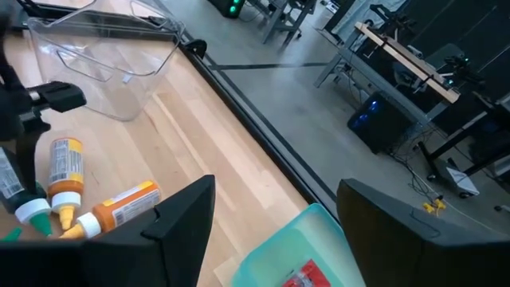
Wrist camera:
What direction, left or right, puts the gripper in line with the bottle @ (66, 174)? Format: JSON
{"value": "left"}
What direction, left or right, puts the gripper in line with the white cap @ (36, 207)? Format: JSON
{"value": "left"}
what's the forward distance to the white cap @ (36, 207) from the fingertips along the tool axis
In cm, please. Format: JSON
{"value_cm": 13.4}
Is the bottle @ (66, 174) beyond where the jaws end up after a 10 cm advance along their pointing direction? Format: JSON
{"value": true}
